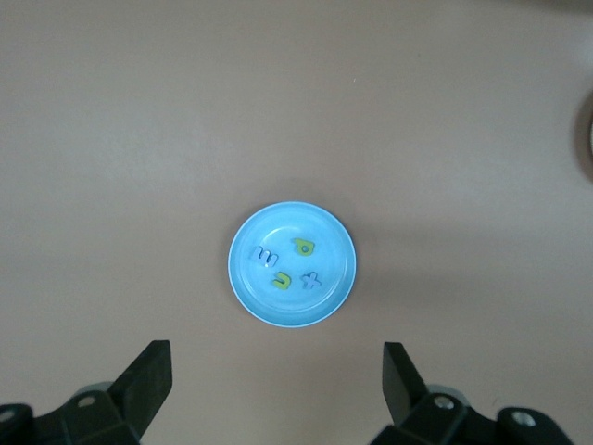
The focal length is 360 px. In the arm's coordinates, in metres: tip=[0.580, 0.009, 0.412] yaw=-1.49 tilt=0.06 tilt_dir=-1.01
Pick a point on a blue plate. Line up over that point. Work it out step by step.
Blue plate: at (291, 255)
Where the gripper would land: (280, 249)
Gap right in the image ≈ 0.017 m
Gap up in the image ≈ -0.010 m
Image right, in the arm's axes = (cos(yaw), sin(yaw)) = (cos(-1.49), sin(-1.49)) = (0.081, -0.997)
Image up, in the arm's axes = (-sin(yaw), cos(yaw)) = (0.997, 0.081)
Move = gap right * image right + gap up * image up = 0.017 * (0.081, -0.997) + (-0.010) * (0.997, 0.081) = (-0.009, -0.018) m
New position = tip + move = (0.580, 0.009) + (-0.009, -0.018) = (0.571, -0.009) m
Distance to move = sqrt((-0.009)^2 + (-0.018)^2) = 0.02012 m
Lined up already (within 0.02 m)? 0.02012 >= 0.02, so no
